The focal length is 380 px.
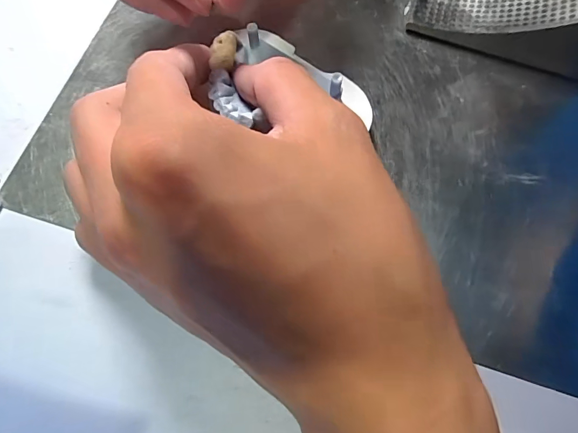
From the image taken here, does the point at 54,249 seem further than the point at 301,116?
Yes

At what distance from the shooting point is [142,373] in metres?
0.14

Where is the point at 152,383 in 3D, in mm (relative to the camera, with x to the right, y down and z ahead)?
(-50, 62, 138)

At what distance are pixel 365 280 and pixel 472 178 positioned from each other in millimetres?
111

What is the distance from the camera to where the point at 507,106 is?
0.628 ft

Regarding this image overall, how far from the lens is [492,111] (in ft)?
0.62

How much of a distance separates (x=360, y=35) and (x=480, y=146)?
82mm

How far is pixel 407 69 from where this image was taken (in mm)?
194

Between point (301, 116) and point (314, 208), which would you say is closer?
point (314, 208)

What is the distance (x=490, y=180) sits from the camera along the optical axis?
0.18 m

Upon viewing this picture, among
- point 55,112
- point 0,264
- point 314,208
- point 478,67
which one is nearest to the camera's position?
point 314,208

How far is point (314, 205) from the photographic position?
93 mm

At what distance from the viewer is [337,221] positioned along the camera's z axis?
3.72 inches

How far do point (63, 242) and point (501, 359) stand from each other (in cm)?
22.5

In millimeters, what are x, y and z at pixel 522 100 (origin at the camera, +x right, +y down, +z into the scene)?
(114, -57, 193)

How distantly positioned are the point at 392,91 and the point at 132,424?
18.0 centimetres

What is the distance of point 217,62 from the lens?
15.2cm

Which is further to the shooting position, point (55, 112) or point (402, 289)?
point (55, 112)

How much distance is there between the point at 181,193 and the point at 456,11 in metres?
0.18

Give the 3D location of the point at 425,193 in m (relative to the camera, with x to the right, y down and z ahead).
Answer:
(0.060, -0.010, 0.173)

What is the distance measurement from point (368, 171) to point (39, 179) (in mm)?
141

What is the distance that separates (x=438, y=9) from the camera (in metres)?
0.20

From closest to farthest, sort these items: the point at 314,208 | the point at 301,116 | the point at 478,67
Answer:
the point at 314,208 → the point at 301,116 → the point at 478,67
